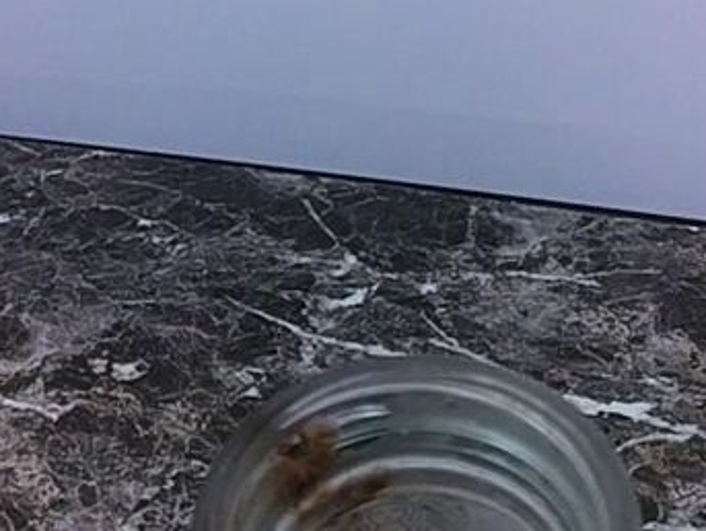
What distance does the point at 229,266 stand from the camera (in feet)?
1.148

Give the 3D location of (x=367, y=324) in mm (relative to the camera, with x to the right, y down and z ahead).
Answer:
(6, 26, 318)

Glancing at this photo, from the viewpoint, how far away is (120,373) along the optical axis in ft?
0.965

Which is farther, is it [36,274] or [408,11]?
[408,11]

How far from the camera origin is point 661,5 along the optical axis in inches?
13.19

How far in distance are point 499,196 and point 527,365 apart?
15.5cm

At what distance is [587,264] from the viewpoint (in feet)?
1.145

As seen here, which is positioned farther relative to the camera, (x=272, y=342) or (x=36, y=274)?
(x=36, y=274)

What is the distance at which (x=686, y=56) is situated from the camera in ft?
1.144

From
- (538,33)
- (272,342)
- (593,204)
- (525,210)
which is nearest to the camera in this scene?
(272,342)

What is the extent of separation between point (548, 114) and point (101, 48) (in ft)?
0.950

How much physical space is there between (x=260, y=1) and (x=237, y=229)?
135 millimetres

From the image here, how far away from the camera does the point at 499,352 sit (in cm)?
30.2

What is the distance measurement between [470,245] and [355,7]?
149 millimetres

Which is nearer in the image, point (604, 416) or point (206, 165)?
point (604, 416)

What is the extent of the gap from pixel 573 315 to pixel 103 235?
0.248 meters

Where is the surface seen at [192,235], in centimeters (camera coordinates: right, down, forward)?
(-8.6, -1.5, 37.1)

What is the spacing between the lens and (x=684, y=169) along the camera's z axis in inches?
15.26

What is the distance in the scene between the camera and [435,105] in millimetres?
404

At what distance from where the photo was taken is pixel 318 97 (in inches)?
16.52

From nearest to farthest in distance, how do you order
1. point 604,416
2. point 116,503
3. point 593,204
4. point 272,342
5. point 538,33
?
point 116,503, point 604,416, point 272,342, point 538,33, point 593,204

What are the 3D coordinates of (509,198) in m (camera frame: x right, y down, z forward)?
(0.096, -0.041, 0.426)

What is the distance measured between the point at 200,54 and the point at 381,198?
14.7 centimetres
